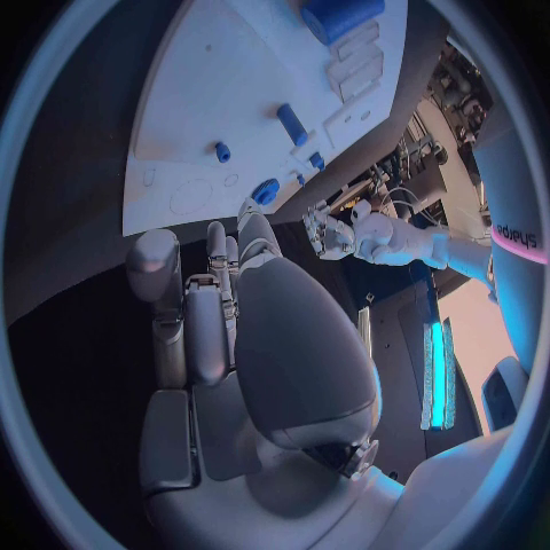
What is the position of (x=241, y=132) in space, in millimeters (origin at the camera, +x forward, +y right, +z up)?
(141, -34, 126)

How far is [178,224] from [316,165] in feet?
0.854

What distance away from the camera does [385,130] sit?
0.292 m

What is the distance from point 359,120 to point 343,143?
0.065 m

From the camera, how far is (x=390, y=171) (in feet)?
2.039

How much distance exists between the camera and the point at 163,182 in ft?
0.434

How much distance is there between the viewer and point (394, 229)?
0.306 m

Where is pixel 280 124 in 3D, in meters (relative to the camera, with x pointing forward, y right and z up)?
(0.158, 0.011, 0.150)

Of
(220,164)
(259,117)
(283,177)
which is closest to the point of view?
(259,117)

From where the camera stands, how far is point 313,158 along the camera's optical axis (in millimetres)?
252

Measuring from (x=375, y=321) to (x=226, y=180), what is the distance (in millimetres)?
3275

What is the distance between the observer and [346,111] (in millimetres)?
170

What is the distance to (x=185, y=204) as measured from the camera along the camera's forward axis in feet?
0.617

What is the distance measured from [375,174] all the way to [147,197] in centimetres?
168.6

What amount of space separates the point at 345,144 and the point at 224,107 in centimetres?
29.6

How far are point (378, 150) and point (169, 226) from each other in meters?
0.682

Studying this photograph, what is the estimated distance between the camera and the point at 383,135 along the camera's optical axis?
32.0cm

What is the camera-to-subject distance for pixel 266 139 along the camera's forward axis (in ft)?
0.563

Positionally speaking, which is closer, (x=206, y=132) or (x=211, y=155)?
(x=206, y=132)

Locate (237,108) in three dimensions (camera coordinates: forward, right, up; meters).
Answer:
(0.113, -0.032, 0.128)

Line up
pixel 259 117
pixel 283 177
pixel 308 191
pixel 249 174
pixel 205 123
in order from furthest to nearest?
pixel 308 191
pixel 283 177
pixel 249 174
pixel 259 117
pixel 205 123

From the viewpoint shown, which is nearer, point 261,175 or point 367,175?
point 261,175
